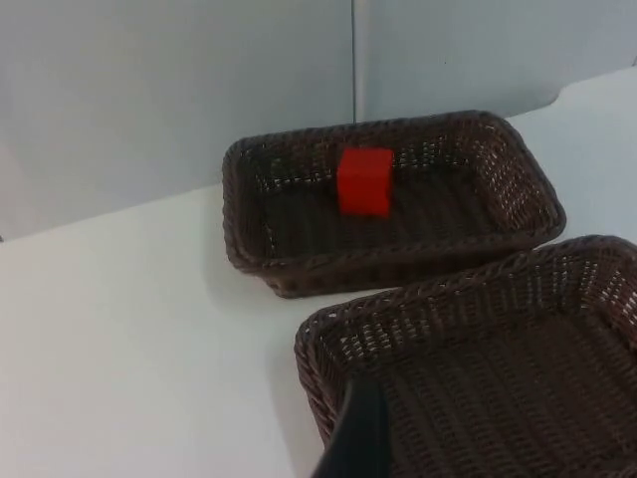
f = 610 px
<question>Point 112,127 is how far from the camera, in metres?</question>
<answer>0.588 m</answer>
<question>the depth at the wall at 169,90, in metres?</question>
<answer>0.583 m</answer>
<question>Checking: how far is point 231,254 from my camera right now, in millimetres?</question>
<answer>507 mm</answer>
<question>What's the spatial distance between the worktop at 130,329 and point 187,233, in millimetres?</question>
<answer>124 mm</answer>
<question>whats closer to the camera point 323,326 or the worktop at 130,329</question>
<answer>Point 323,326</answer>
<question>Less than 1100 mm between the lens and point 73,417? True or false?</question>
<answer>True</answer>
